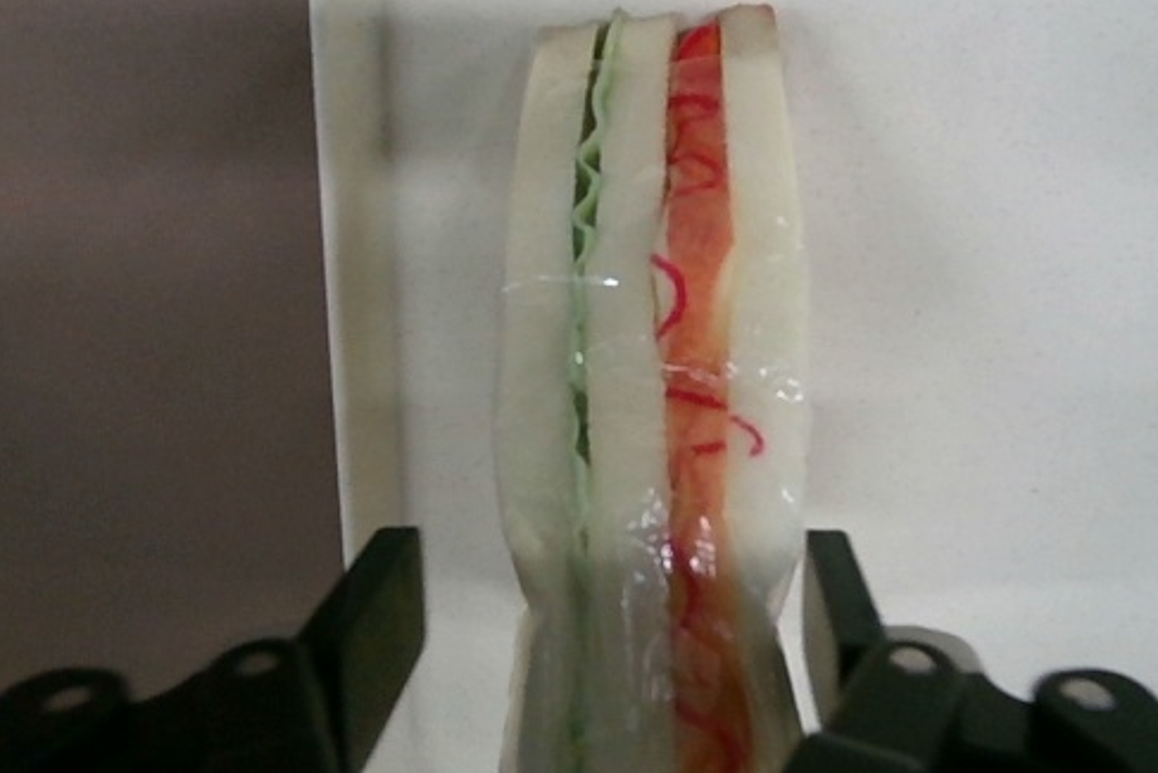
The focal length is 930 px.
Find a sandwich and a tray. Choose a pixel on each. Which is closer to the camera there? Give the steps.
Sandwich: pixel (655, 443), depth: about 14.5 cm
Tray: pixel (1109, 160), depth: about 19.7 cm
Depths: 14.5 < 19.7
Answer: sandwich
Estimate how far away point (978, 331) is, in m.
0.21
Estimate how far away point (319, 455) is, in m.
0.23
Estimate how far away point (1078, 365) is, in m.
0.21
